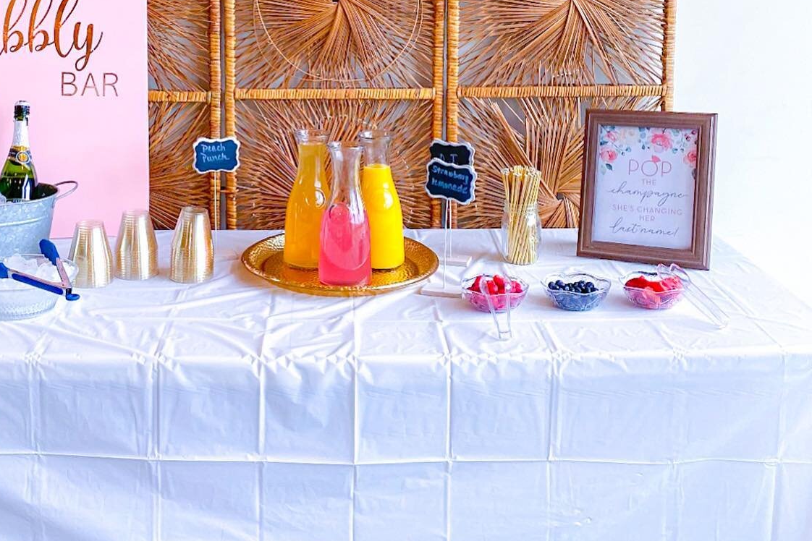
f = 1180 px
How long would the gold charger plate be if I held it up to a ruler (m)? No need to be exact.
Somewhere around 0.4 m.

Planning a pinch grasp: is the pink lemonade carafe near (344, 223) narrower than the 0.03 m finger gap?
No

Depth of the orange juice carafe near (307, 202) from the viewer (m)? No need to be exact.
Its depth is about 2.2 m.

